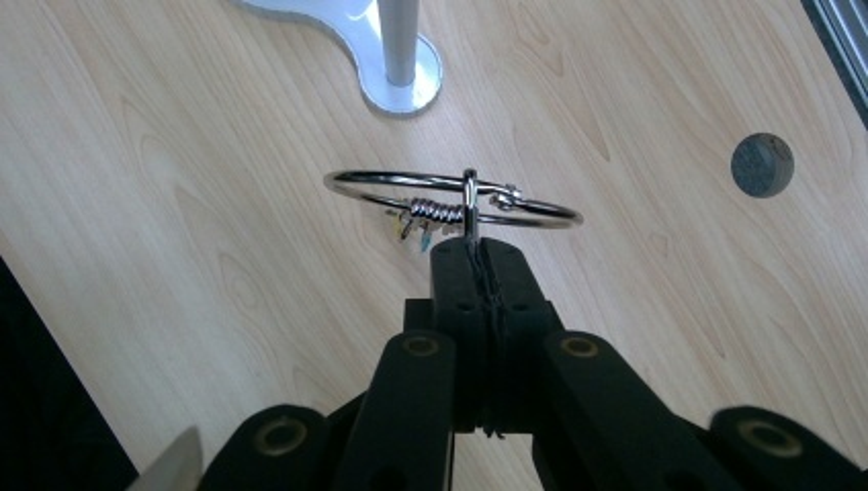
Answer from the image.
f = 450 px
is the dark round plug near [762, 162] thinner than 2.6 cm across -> no
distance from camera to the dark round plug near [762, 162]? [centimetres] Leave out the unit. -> 34.1
